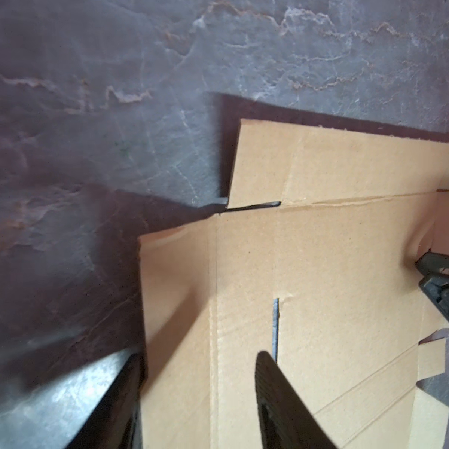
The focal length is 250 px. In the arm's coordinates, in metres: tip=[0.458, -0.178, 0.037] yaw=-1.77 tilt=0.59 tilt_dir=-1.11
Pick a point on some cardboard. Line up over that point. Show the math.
Cardboard: at (326, 253)
Spot straight below the gripper: (174, 339)
Gap right in the picture: about 0.102 m
Gap up in the picture: about 0.026 m
Picture right, in the arm's axes = (cos(yaw), sin(yaw)) = (cos(-1.77), sin(-1.77)) = (-0.198, -0.980)
Picture up, in the arm's axes = (-sin(yaw), cos(yaw)) = (0.980, -0.198)
Move = gap right * picture right + gap up * picture up = 0.102 * (-0.198, -0.980) + 0.026 * (0.980, -0.198) = (0.005, -0.105) m
Goal = tip + move = (0.458, -0.178) + (0.005, -0.105) = (0.463, -0.283) m
Distance to move = sqrt(0.005^2 + (-0.105)^2) = 0.105 m
Lined up already (within 0.02 m)? 0.105 >= 0.02, so no
